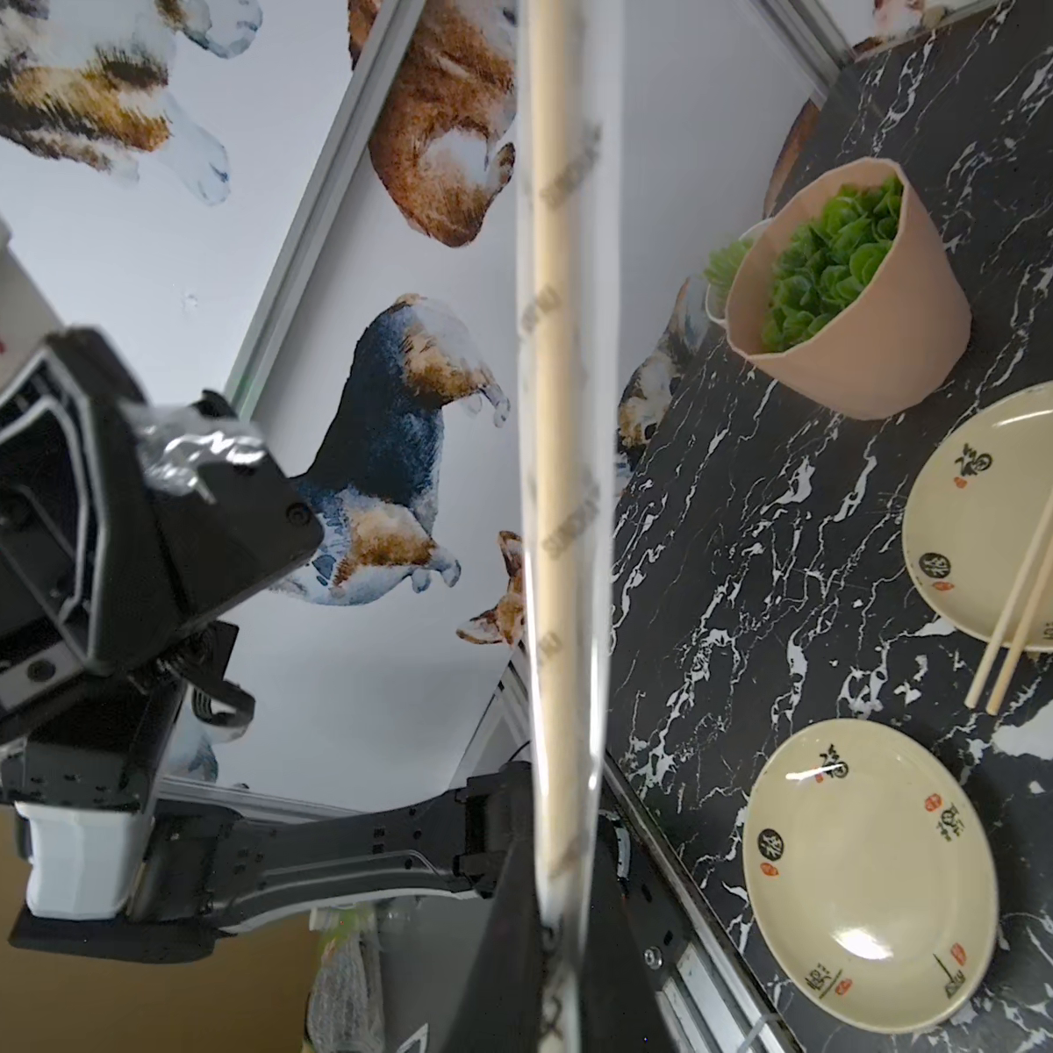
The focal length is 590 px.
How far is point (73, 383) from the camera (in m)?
0.100
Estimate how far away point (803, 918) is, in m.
0.365
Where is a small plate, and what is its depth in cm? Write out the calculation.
Position in the image: (869, 868)
Endpoints: (754, 914), (984, 837)
Span in the image = √((984 − 754)² + (914 − 837)²) = 243 px
Physical span ≈ 14.6 cm
Depth = focal length × physical span ÷ span in the image = 590 × 14.6 ÷ 243 = 35.4 cm
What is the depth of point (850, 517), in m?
0.442
